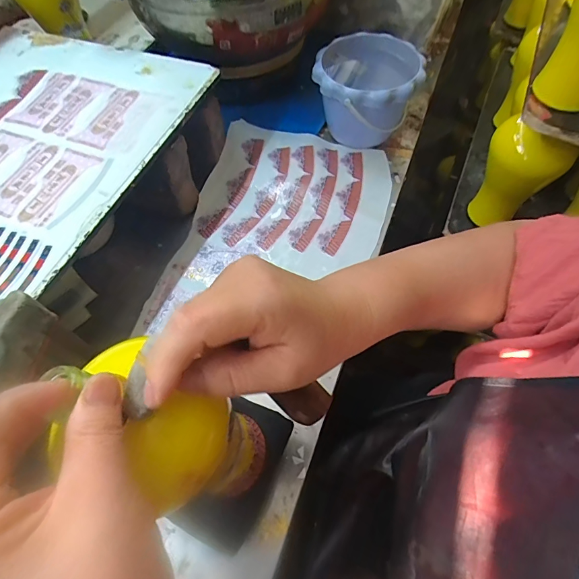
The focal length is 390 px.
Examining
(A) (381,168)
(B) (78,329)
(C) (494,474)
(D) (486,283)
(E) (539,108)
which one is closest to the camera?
(C) (494,474)

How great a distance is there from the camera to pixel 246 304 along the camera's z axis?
0.182 m

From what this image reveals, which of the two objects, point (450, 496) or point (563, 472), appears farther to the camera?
point (450, 496)

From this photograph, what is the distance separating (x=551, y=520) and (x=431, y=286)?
0.148 metres

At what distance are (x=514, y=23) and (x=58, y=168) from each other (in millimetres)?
1153

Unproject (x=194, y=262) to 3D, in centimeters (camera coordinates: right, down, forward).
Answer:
(-12.9, -3.7, 53.4)

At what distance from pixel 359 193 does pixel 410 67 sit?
0.208 metres

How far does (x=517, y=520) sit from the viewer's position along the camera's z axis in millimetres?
197

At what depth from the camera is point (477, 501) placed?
0.734ft

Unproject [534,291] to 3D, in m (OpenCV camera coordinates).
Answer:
(0.178, 0.002, 0.283)

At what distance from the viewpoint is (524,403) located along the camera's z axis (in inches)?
9.29

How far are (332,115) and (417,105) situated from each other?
19.4cm

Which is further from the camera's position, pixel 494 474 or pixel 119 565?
pixel 494 474

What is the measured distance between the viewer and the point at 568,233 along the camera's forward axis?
277mm

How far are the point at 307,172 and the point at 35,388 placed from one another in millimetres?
511

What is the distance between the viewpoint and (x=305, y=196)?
1.931 ft

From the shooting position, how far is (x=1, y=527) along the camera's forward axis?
5.41 inches

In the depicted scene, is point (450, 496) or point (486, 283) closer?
point (450, 496)

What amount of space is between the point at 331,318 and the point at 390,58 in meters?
0.564

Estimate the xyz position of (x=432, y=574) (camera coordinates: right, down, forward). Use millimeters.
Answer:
(85, 170, 233)

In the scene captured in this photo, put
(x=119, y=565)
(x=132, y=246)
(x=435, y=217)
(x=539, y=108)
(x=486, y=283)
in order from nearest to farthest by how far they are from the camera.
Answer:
1. (x=119, y=565)
2. (x=486, y=283)
3. (x=539, y=108)
4. (x=132, y=246)
5. (x=435, y=217)

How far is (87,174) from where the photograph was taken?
440mm

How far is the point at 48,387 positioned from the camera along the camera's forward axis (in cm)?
17.1
